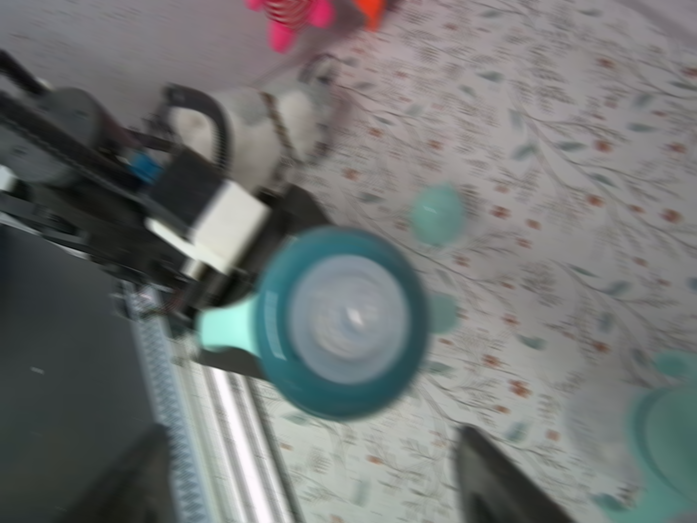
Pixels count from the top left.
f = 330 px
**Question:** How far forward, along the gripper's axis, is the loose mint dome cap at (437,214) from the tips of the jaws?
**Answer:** Roughly 31.5 centimetres

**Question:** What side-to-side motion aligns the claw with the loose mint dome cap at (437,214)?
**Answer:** Right: 14.4 centimetres

